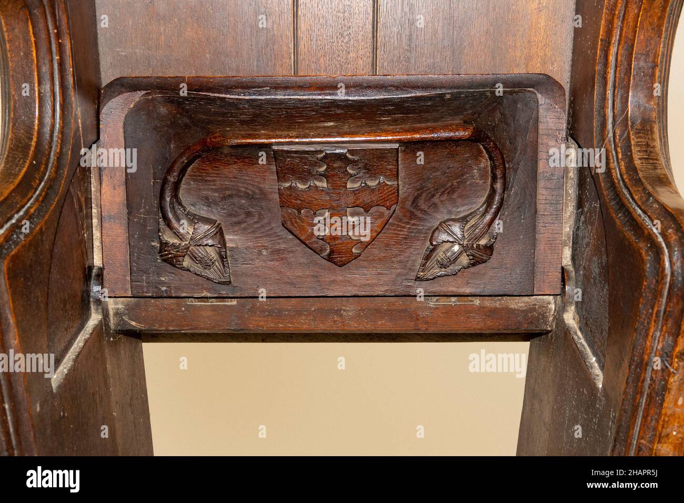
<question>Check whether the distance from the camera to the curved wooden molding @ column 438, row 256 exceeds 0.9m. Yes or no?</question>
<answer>Yes.</answer>
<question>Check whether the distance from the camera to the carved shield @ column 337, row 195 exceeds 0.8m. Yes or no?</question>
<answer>Yes.</answer>
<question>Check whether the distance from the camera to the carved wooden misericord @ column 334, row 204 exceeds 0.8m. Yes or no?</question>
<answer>Yes.</answer>
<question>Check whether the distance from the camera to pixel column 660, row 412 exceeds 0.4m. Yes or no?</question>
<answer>Yes.</answer>
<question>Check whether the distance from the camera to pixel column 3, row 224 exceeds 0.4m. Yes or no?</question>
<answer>Yes.</answer>
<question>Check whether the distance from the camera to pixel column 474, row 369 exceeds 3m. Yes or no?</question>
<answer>No.</answer>
